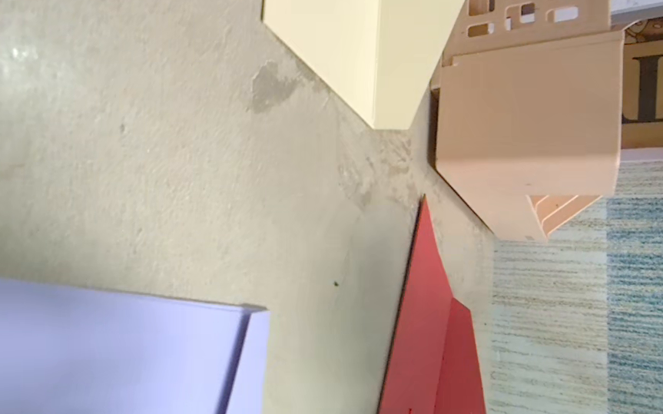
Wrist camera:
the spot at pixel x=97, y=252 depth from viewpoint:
10.2 centimeters
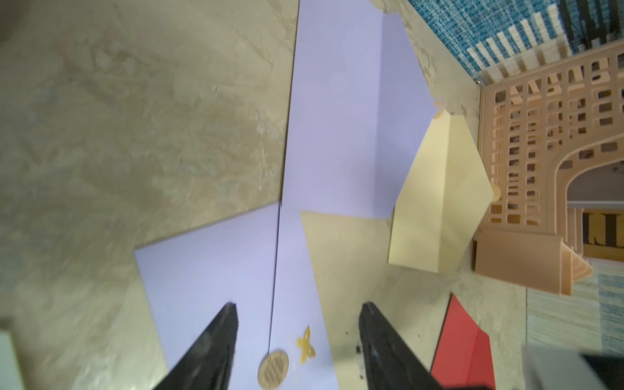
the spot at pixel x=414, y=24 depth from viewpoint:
28.9 centimeters
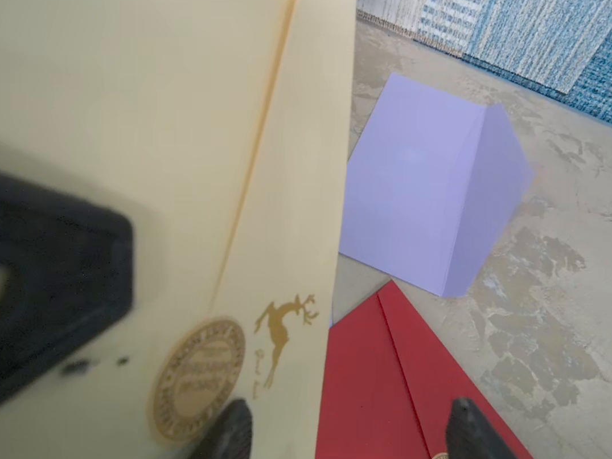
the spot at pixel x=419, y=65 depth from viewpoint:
42.5 centimeters
